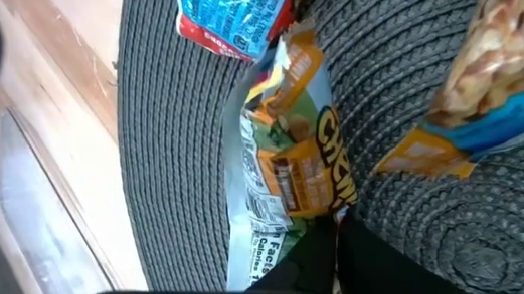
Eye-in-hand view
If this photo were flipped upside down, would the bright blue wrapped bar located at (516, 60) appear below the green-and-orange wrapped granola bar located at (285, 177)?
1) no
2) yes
2)
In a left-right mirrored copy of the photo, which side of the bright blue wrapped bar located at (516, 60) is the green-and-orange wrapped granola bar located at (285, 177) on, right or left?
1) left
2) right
2)
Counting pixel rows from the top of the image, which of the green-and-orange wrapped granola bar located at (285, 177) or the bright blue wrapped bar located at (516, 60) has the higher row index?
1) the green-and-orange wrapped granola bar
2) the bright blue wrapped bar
1)
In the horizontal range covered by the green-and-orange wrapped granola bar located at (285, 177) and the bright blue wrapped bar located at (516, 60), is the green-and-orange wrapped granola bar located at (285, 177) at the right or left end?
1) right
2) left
2)
